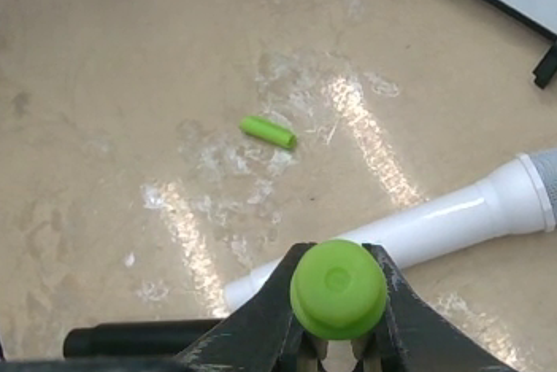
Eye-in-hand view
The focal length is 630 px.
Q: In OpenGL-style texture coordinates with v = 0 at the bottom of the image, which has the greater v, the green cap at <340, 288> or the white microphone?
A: The white microphone.
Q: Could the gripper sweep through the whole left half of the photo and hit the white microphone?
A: No.
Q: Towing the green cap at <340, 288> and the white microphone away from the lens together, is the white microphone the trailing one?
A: No.
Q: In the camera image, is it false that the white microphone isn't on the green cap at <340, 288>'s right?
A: Yes.
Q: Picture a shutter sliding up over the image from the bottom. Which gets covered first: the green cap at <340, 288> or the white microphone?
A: The green cap.
